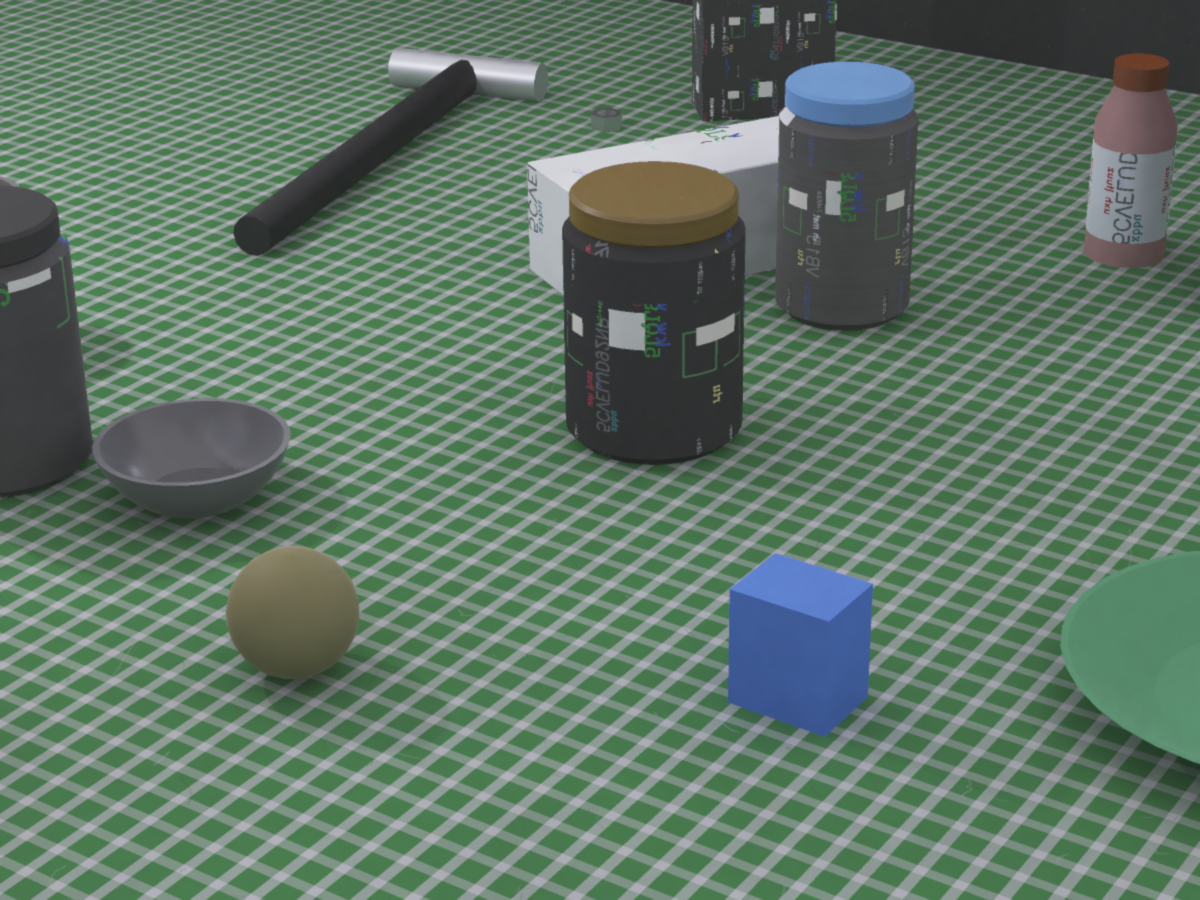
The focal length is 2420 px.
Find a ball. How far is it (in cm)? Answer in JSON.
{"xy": [292, 612], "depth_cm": 97.8}
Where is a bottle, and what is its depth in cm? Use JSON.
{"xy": [1132, 166], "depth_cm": 137.1}
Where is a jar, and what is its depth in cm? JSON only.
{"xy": [846, 195], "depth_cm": 128.2}
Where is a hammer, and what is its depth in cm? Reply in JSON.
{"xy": [388, 134], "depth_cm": 155.9}
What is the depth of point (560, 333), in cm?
132.5
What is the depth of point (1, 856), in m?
0.902
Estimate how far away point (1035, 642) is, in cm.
103.0
